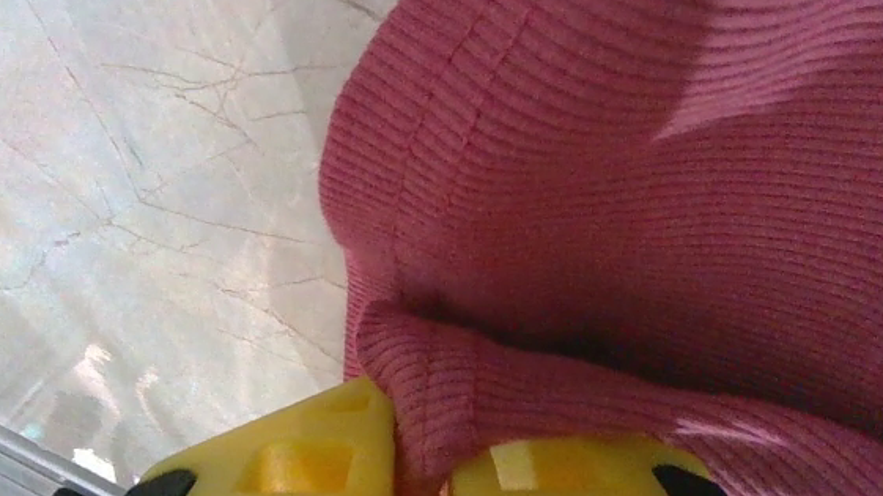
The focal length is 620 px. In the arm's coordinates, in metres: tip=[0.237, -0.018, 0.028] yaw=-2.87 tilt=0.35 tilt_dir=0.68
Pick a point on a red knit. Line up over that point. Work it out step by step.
Red knit: pixel (424, 460)
Going straight down, the gripper lands at: (450, 326)
Offset right in the image ≈ 0.007 m (measured parallel to the ground, though from here the point appears left of the landing spot)
Offset up in the image ≈ 0.017 m (measured parallel to the ground, though from here the point appears below the landing spot)
Image right, in the arm's axes = (cos(yaw), sin(yaw)) = (cos(-2.87), sin(-2.87)) = (-0.963, -0.268)
Image up, in the arm's axes = (-sin(yaw), cos(yaw)) = (0.268, -0.963)
Move = offset right × image right + offset up × image up = 0.007 × (-0.963, -0.268) + 0.017 × (0.268, -0.963) = (-0.002, -0.018) m
Goal = tip + move = (0.237, -0.018) + (-0.002, -0.018) = (0.235, -0.036) m
Length of the move = √((-0.002)² + (-0.018)²) = 0.018 m
Already lined up (within 0.02 m)? 0.018 < 0.02, so yes
